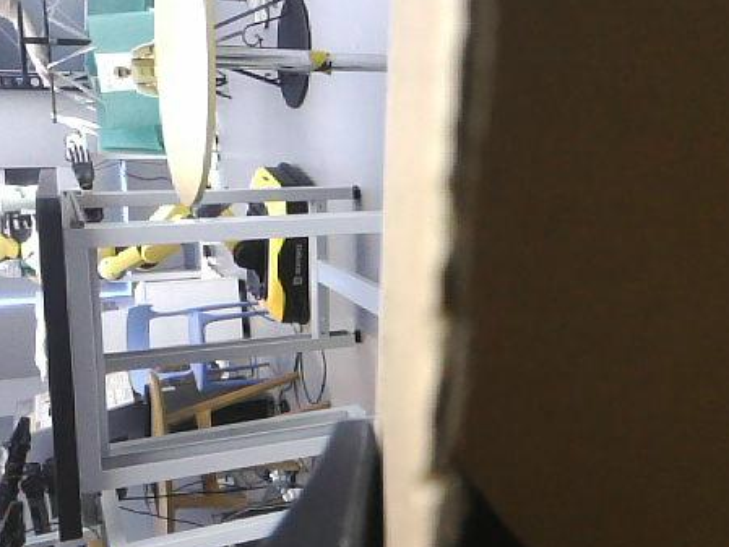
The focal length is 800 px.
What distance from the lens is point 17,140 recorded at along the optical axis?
4788 millimetres

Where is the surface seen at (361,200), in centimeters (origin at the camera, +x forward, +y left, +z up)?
(285.6, 1.1, 26.1)

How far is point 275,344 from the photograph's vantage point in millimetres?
3120

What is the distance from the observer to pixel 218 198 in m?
3.06

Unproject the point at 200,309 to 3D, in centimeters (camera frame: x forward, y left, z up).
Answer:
(422.1, 85.7, -18.7)

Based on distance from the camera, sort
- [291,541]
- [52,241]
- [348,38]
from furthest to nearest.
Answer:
[348,38], [52,241], [291,541]

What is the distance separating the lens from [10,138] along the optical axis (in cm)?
477.2

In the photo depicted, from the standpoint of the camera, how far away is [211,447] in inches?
80.18

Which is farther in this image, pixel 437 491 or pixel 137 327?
pixel 137 327

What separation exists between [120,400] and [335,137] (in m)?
1.51

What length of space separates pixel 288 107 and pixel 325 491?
3.56 meters

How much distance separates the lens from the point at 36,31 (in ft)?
12.03

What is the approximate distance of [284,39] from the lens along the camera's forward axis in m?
3.36

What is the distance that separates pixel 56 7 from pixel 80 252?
2.29 metres

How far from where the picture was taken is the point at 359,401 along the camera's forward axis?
3004mm

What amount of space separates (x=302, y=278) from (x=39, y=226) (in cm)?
160.5

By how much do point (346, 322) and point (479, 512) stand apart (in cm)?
300.7

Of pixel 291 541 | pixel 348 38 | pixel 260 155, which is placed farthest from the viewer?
pixel 260 155

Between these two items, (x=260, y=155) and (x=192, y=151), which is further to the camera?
(x=260, y=155)

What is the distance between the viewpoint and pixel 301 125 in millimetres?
3409

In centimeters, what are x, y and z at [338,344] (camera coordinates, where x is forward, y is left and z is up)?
(305.2, 9.8, -27.2)

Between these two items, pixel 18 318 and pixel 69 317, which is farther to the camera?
pixel 18 318

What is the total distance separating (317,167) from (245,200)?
1.145 ft
